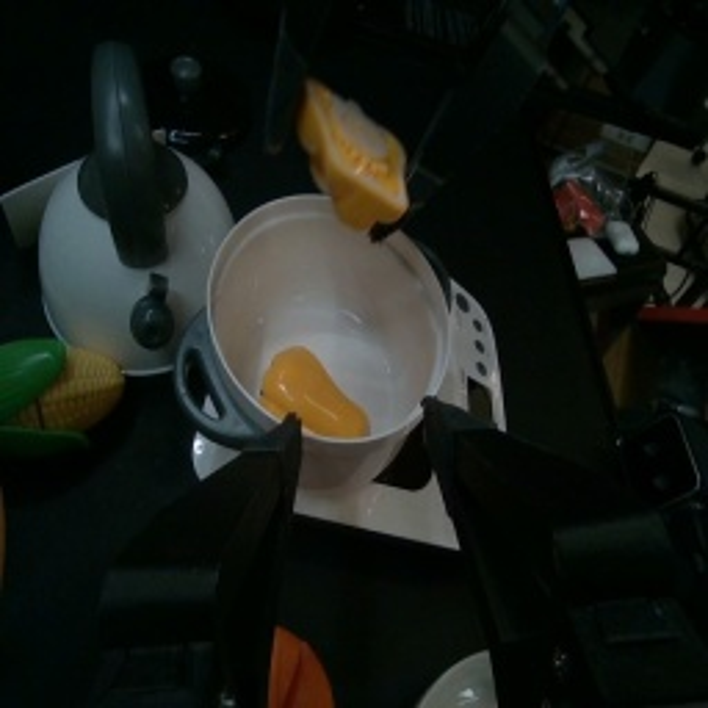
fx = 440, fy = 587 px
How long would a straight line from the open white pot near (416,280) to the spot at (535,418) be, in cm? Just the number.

14.5

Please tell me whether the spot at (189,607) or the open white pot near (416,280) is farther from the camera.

open white pot near (416,280)

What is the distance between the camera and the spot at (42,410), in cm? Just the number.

21.1

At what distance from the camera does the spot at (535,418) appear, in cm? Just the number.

32.0

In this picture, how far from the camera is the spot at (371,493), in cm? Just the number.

22.6

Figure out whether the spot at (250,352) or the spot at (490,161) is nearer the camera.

spot at (250,352)

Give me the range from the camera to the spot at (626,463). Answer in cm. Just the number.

31.1

